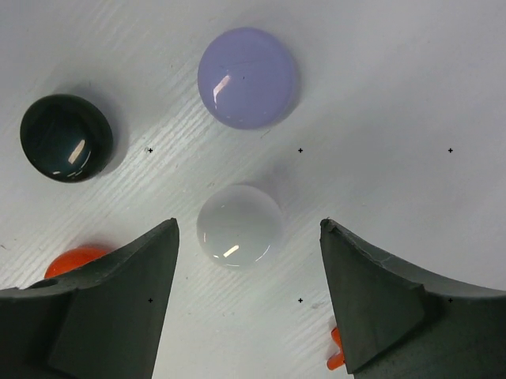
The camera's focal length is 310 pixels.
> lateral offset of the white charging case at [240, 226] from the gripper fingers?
Left: 0.006m
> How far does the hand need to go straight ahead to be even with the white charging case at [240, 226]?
~0.015m
